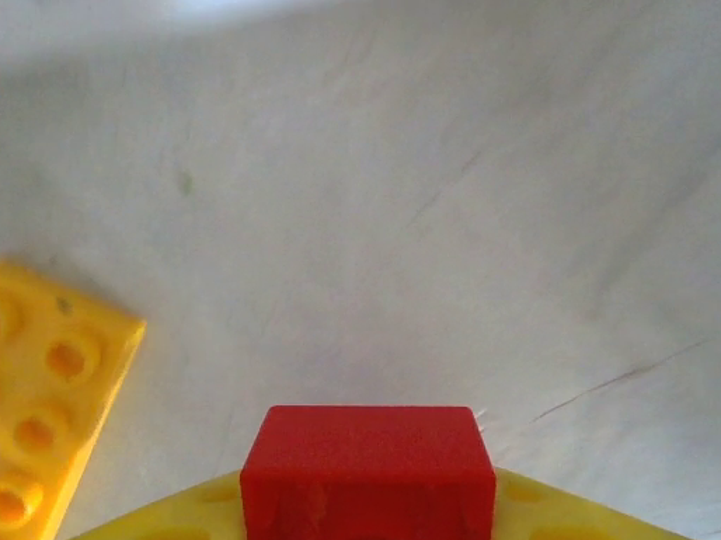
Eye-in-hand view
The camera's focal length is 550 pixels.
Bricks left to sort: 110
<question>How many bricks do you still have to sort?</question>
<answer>I still have 110 bricks left to sort.</answer>
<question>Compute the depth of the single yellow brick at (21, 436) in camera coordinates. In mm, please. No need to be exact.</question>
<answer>About 103 millimeters.</answer>
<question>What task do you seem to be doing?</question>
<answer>Handling toy building bricks</answer>
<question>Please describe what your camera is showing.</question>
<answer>A red block sits at the bottom centre between yellow parts, with a yellow brick with round holes at the left on a pale, marked surface.</answer>
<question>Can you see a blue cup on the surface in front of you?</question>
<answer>No, there is no blue cup in view.</answer>
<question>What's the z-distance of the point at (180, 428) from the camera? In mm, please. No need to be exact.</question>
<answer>About 116 millimeters.</answer>
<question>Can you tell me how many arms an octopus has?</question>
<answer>Eight arms</answer>
